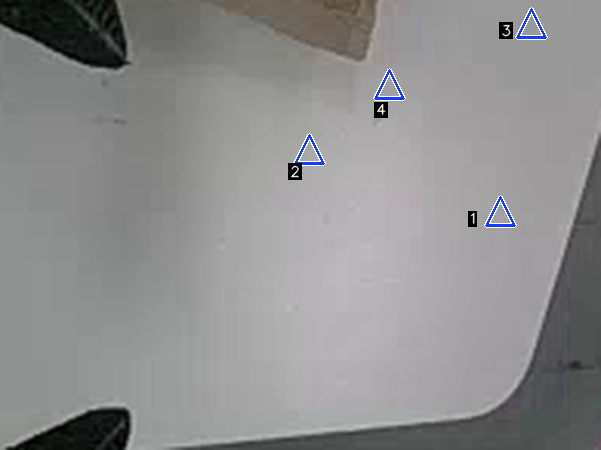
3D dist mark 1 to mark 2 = 125 millimetres
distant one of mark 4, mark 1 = mark 1
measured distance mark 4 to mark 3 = 91 millimetres
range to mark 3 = 332 millimetres
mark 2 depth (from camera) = 296 millimetres
